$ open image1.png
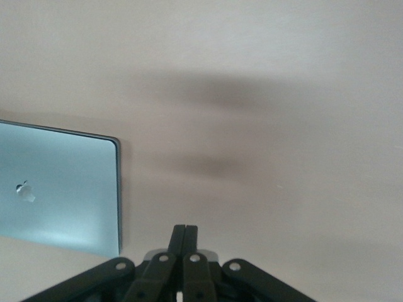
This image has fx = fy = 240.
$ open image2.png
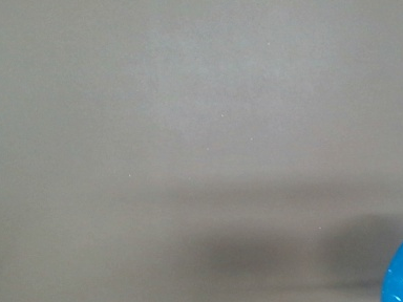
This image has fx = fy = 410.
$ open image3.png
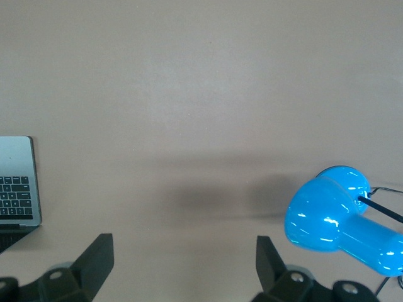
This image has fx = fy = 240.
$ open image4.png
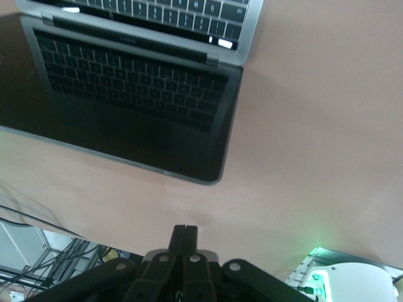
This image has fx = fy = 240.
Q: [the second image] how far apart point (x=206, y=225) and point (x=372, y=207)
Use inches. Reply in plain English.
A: The vector from point (x=206, y=225) to point (x=372, y=207) has a length of 9.0 inches.
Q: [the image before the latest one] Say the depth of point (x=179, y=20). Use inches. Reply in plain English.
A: As far as I can tell, point (x=179, y=20) is 19.9 inches from the camera.
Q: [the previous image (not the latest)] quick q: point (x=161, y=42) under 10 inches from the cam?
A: No
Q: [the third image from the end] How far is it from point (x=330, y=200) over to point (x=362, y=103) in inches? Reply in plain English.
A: Point (x=362, y=103) lies at a distance from point (x=330, y=200) of about 5.4 inches.
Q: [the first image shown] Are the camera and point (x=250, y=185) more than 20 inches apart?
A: No
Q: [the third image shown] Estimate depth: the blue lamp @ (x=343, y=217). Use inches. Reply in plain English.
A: The blue lamp @ (x=343, y=217) sits 12.5 inches from the camera.
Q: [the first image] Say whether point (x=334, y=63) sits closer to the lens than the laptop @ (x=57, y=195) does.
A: Yes
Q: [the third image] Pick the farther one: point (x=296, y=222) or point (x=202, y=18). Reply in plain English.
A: Between point (x=296, y=222) and point (x=202, y=18), the greater distance from the camera belongs to point (x=202, y=18).
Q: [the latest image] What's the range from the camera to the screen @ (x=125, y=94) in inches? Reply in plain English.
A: Measured from the camera, the screen @ (x=125, y=94) is 9.1 inches away.
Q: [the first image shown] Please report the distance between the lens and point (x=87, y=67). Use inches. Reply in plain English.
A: Seen from the camera, point (x=87, y=67) lies at a depth of 12.1 inches.
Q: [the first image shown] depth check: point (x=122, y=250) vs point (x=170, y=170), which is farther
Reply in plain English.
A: For point (x=122, y=250) versus point (x=170, y=170), the deeper object is point (x=122, y=250).
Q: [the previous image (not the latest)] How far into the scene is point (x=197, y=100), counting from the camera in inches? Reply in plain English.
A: Point (x=197, y=100) is at a depth of 20.9 inches.
